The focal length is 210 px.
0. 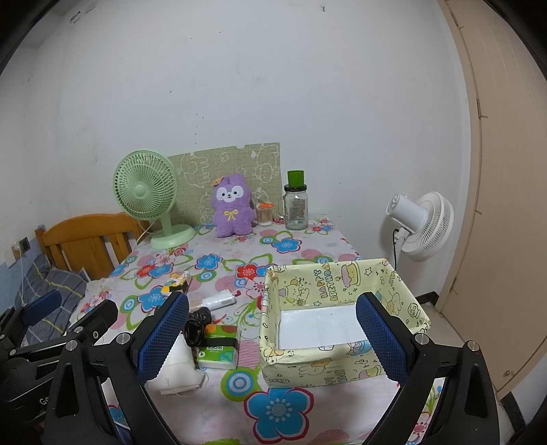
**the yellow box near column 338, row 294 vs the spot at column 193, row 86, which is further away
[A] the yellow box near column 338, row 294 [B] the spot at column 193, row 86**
[B]

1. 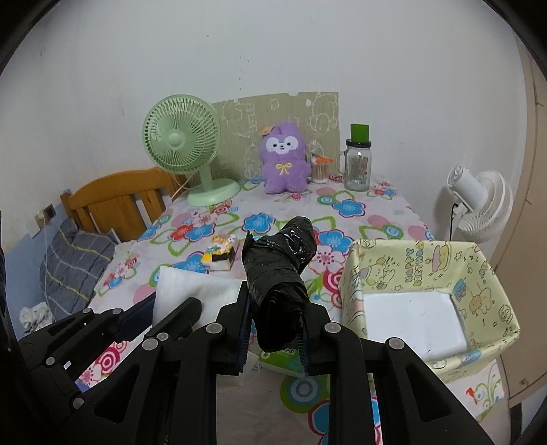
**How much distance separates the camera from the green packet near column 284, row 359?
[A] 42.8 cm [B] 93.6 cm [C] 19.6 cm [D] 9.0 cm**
[C]

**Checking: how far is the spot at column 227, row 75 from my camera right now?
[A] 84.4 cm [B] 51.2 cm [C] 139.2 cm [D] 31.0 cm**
[B]

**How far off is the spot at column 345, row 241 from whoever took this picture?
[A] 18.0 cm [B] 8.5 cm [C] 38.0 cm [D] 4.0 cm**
[C]

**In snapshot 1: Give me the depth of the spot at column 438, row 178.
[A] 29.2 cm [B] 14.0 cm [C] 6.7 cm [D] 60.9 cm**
[D]

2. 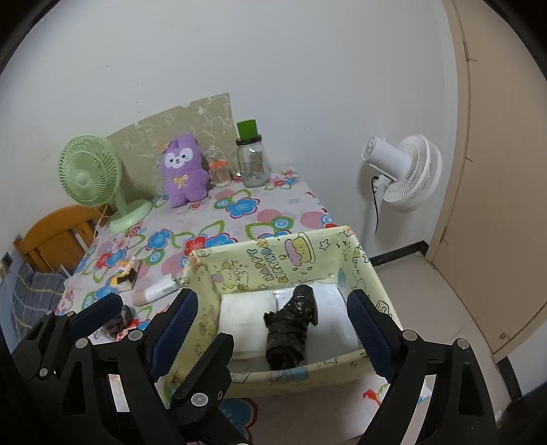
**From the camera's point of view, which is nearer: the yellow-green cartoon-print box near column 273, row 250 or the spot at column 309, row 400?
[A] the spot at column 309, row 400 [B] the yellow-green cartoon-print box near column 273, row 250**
[A]

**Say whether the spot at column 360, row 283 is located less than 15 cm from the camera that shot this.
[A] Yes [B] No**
[B]

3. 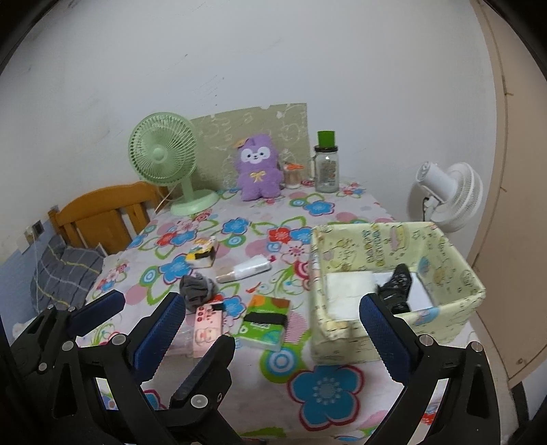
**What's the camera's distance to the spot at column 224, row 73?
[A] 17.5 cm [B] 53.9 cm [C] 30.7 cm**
[B]

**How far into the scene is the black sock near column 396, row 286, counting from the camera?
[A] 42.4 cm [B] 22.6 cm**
[B]

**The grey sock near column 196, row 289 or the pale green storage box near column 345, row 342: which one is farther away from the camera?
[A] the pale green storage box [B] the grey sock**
[B]

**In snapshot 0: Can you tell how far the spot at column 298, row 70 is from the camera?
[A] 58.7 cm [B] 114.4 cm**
[A]

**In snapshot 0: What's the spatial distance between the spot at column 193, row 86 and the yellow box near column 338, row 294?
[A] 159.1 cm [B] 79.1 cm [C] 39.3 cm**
[B]

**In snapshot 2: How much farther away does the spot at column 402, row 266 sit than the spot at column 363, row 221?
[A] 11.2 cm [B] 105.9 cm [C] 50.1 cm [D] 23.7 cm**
[D]

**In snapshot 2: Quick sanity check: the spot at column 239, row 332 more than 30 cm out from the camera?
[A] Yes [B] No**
[B]

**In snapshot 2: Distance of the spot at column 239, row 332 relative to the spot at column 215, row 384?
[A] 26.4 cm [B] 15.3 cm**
[B]

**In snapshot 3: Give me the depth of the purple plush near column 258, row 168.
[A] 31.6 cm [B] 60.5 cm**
[B]

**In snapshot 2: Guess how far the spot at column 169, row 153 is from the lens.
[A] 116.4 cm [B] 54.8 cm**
[B]

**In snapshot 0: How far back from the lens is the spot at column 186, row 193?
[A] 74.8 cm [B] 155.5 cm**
[A]

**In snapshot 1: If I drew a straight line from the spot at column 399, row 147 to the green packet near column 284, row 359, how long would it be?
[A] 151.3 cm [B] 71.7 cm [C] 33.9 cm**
[B]

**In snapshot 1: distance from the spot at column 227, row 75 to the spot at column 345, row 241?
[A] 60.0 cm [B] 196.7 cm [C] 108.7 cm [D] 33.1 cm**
[A]

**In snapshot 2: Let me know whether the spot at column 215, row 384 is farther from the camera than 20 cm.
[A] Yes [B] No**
[B]

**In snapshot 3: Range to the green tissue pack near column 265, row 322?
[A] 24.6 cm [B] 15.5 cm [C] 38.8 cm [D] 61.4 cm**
[A]

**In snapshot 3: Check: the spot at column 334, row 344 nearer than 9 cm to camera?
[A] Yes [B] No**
[B]

